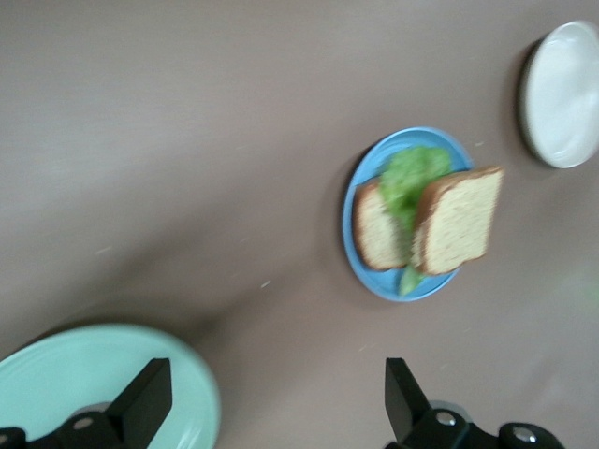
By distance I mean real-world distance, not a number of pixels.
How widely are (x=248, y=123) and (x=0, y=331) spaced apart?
0.837 feet

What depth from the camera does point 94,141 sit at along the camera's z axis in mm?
280

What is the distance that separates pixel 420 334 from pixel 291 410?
0.199 m

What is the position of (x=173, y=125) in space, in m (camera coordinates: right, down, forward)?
(-0.109, -0.087, 0.306)

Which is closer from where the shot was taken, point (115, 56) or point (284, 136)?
point (115, 56)

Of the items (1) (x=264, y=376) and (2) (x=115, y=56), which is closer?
(2) (x=115, y=56)

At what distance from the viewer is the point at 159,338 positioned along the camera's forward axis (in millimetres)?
318

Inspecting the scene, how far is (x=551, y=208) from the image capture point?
601 mm

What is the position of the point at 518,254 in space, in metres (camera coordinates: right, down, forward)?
(0.343, 0.042, 0.570)

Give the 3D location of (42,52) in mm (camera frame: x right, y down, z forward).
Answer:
(-187, -126, 259)

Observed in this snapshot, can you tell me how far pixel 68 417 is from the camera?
0.941 feet

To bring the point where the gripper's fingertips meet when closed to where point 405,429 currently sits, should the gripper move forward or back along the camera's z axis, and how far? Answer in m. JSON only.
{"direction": "back", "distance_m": 0.047}

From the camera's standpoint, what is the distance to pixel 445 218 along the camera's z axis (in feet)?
1.267

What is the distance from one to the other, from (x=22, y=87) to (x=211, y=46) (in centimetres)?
14.5

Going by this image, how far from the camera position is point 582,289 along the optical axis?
69.0 cm

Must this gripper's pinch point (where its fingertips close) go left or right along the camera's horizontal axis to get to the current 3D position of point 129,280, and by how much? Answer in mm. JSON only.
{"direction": "left", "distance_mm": 135}

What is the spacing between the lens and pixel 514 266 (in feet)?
1.863

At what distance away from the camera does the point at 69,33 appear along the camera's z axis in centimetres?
26.5

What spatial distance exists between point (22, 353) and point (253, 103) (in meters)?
0.270

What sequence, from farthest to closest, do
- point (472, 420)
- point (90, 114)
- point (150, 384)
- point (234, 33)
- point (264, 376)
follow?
point (472, 420) > point (264, 376) > point (234, 33) > point (90, 114) > point (150, 384)

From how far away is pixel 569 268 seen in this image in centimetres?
65.5

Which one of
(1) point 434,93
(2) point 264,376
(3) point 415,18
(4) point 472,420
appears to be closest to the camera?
(2) point 264,376

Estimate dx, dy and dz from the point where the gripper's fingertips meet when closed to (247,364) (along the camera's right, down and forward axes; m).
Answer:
(-0.045, 0.075, 0.200)

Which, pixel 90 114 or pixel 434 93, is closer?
pixel 90 114

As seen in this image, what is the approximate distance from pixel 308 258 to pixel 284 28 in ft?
0.746

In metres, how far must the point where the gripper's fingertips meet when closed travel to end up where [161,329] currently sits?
0.196

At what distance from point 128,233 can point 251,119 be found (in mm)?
148
